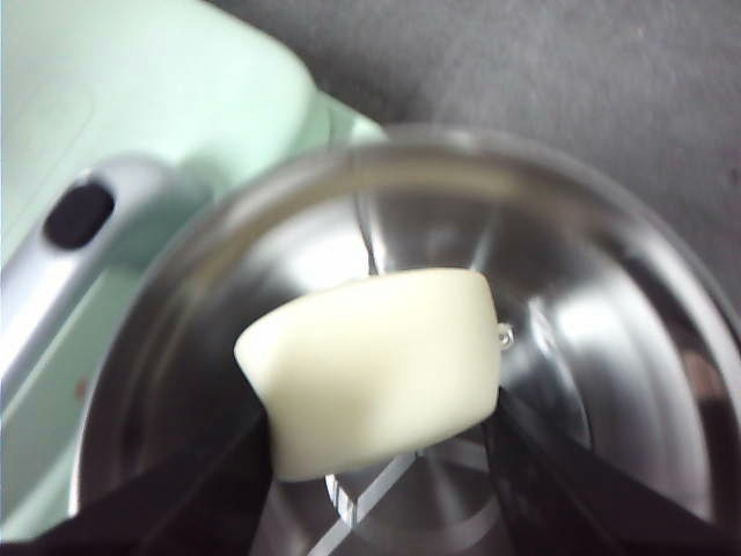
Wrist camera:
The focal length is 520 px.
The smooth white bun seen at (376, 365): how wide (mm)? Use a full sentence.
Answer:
The smooth white bun seen at (376, 365) has a width of 35 millimeters.
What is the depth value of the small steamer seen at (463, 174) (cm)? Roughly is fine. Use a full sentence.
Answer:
The distance between the lens and the small steamer seen at (463, 174) is 13 centimeters.
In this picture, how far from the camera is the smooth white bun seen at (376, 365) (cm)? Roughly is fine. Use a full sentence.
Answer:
From the lens, the smooth white bun seen at (376, 365) is about 10 centimeters away.
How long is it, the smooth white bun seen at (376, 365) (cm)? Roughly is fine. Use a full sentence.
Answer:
In real life, the smooth white bun seen at (376, 365) is about 5 centimeters long.
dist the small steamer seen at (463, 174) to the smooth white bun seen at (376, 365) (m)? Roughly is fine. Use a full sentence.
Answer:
The smooth white bun seen at (376, 365) lies at a distance from the small steamer seen at (463, 174) of about 0.05 meters.
